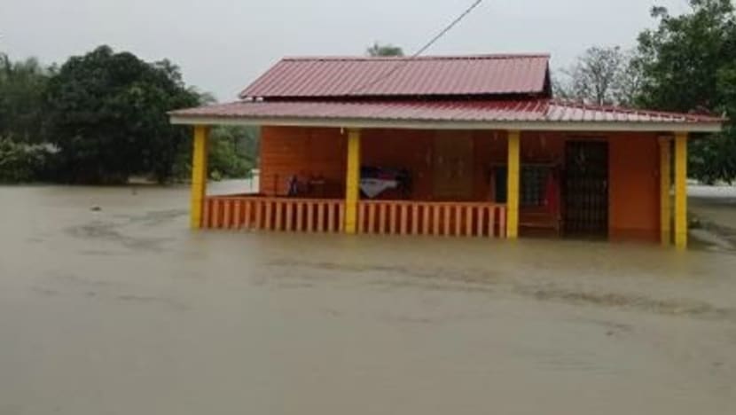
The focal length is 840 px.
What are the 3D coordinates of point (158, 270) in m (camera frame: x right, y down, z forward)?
(-2.47, 0.75, 9.89)

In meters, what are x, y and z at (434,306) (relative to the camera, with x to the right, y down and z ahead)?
(0.62, 0.92, 7.80)

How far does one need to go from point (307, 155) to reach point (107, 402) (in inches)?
527

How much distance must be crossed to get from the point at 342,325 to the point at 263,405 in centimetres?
224

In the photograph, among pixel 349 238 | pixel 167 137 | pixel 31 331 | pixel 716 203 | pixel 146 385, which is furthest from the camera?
pixel 167 137

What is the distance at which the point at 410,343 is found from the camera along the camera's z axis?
6125 mm

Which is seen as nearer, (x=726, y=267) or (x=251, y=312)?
(x=251, y=312)

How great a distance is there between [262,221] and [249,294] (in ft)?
25.4

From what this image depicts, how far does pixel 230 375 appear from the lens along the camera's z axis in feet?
16.7

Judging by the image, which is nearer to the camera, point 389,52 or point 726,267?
point 726,267

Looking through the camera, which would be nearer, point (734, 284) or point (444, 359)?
point (444, 359)

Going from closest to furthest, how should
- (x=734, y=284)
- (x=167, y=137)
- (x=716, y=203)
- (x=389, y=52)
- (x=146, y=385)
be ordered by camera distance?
(x=146, y=385) → (x=734, y=284) → (x=716, y=203) → (x=167, y=137) → (x=389, y=52)

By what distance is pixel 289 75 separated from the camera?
19.5 meters

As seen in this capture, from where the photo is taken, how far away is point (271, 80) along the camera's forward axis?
19.1m

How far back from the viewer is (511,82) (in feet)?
58.6

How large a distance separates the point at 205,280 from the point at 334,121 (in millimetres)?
6233

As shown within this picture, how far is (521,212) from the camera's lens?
16547mm

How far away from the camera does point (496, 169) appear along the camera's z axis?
657 inches

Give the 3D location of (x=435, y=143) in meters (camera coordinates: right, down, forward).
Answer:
(1.38, -1.31, 17.05)

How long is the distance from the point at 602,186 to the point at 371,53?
48.0 meters

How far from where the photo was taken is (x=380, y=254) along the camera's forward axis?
12.0 m

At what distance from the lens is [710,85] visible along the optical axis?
1043 inches

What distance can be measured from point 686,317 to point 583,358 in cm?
220
